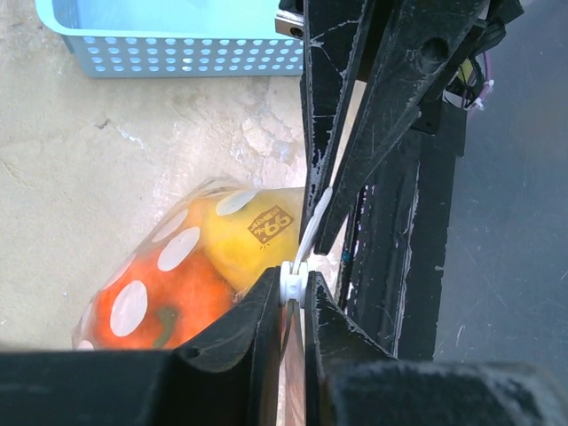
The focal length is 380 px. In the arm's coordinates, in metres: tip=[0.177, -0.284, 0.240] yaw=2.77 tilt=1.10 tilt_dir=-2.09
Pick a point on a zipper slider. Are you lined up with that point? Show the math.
Zipper slider: at (291, 282)
Where the gripper would land, going straight down: (234, 294)
Offset right in the image ≈ -0.007 m (as if seen from straight overhead; perspective puts the point's pixel right of the landing spot)
Offset up in the image ≈ -0.003 m
Image right, in the arm's axes = (cos(yaw), sin(yaw)) = (cos(2.77), sin(2.77)) = (-0.932, 0.363)
Image up, in the arm's axes = (-sin(yaw), cos(yaw)) = (-0.363, -0.932)
Move = offset right × image right + offset up × image up = -0.007 × (-0.932, 0.363) + (-0.003) × (-0.363, -0.932) = (0.008, 0.000) m
New position = tip + move = (0.177, -0.284) + (0.008, 0.000) = (0.185, -0.284) m
Length of the move = √(0.008² + 0.000²) = 0.008 m
Lined up (within 0.02 m)? 0.008 < 0.02, so yes
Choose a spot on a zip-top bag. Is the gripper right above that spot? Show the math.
Zip-top bag: at (146, 303)
Where the gripper would land, going straight down: (234, 294)
Offset right in the image ≈ -0.059 m
Offset up in the image ≈ -0.009 m
Image right, in the arm's axes = (cos(yaw), sin(yaw)) = (cos(2.77), sin(2.77)) = (-0.932, 0.363)
Image up, in the arm's axes = (-sin(yaw), cos(yaw)) = (-0.363, -0.932)
Move = offset right × image right + offset up × image up = -0.059 × (-0.932, 0.363) + (-0.009) × (-0.363, -0.932) = (0.058, -0.013) m
New position = tip + move = (0.177, -0.284) + (0.058, -0.013) = (0.235, -0.297) m
Length of the move = √(0.058² + (-0.013)²) = 0.059 m
Lined up (within 0.02 m)? 0.059 ≥ 0.02, so no
